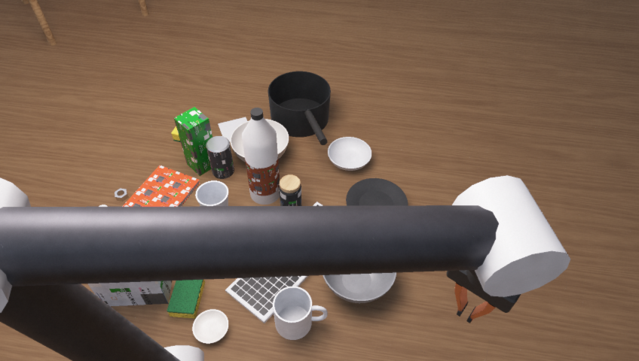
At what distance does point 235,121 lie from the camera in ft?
5.184

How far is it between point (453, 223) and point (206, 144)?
37.62 inches

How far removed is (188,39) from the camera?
1.892m

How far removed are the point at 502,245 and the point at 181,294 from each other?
0.824m

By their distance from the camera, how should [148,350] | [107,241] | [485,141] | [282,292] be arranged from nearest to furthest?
1. [107,241]
2. [148,350]
3. [282,292]
4. [485,141]

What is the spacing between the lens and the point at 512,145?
153.2 cm

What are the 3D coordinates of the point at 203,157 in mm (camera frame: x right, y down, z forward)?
(-337, -67, 1388)

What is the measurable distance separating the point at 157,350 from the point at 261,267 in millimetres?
357

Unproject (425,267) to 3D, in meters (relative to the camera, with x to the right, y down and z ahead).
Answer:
(0.123, 0.101, 0.555)

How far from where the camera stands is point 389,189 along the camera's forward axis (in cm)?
138.9

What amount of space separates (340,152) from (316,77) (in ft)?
0.906

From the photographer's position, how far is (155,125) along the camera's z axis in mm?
1565

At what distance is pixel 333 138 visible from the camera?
60.64 inches

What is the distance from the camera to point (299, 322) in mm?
1036

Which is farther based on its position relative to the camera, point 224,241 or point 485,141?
point 485,141

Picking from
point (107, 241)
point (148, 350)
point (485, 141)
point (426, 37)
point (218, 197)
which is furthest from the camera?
point (426, 37)

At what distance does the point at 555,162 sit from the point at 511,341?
2.122 feet

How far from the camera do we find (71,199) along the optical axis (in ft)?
4.452

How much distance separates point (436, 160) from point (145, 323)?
0.945 m

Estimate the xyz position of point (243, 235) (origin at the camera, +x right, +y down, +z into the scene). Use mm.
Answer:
(-79, 58, 497)

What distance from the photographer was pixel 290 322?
1029 mm

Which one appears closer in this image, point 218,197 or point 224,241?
point 224,241
